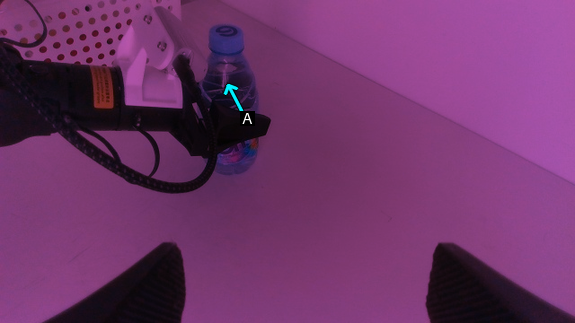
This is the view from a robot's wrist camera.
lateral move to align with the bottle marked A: left: 64 millimetres
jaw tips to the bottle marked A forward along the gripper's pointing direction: 295 millimetres
